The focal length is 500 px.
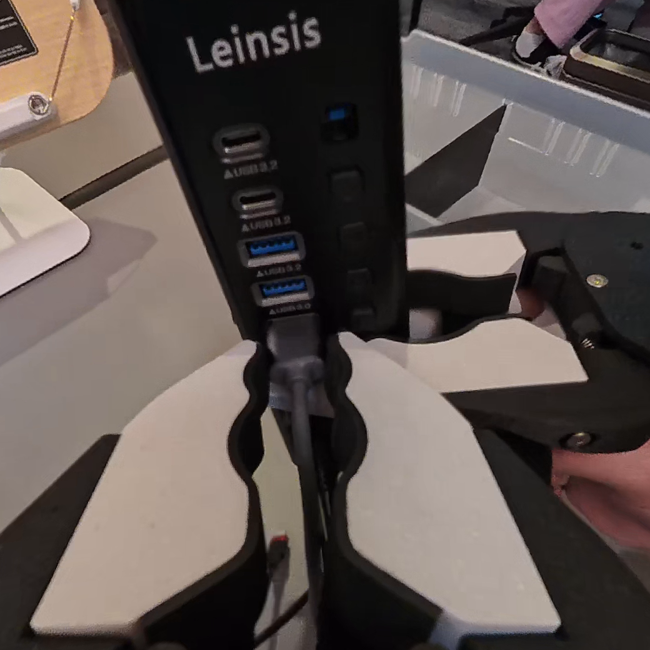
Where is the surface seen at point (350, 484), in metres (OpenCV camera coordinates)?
(0.004, 0.027, 0.080)

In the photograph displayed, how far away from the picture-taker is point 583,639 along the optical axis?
0.190 ft

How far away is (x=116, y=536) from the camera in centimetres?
6.9

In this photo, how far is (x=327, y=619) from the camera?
0.224m

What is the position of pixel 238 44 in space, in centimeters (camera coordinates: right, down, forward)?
(-1.6, -4.9, 9.8)

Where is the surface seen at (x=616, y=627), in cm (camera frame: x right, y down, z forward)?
(3.6, 3.8, 5.9)

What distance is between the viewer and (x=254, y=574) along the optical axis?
0.226ft

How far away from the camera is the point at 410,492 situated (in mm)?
79

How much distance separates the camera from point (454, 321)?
0.185m

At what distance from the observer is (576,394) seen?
129 millimetres

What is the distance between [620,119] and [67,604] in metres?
0.476

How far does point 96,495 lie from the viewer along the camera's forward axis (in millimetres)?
76

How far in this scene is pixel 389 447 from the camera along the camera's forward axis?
0.291 feet
